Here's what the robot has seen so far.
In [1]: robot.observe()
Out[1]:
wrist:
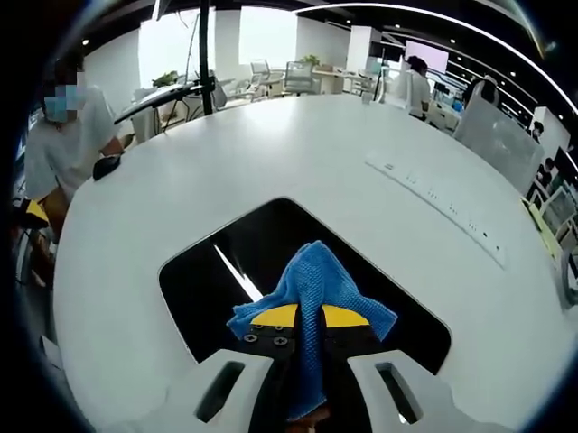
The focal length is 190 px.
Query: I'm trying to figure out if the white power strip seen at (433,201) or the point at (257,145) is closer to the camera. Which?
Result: the white power strip seen at (433,201)
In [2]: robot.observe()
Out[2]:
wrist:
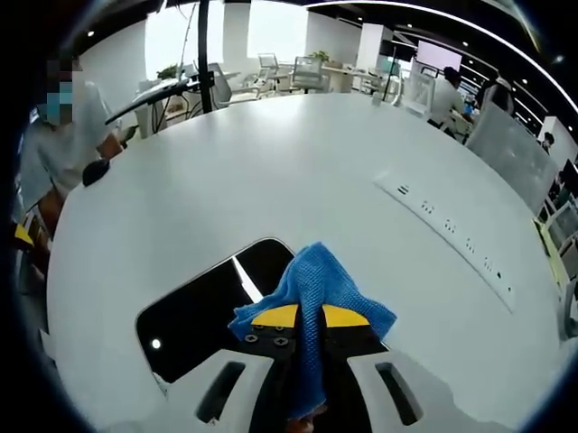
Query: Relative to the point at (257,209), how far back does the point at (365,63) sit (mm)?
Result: 3650 mm
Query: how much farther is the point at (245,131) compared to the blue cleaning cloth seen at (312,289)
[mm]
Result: 211 mm
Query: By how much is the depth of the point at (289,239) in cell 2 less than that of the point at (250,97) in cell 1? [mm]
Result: 2955 mm
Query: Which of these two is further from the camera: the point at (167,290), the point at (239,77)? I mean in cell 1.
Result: the point at (239,77)
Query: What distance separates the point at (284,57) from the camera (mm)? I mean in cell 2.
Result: 2991 mm
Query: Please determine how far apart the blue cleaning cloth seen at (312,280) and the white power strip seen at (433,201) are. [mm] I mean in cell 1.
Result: 240 mm
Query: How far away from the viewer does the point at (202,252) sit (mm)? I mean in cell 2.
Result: 158 mm
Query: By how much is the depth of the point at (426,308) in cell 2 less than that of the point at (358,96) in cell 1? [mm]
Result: 641 mm
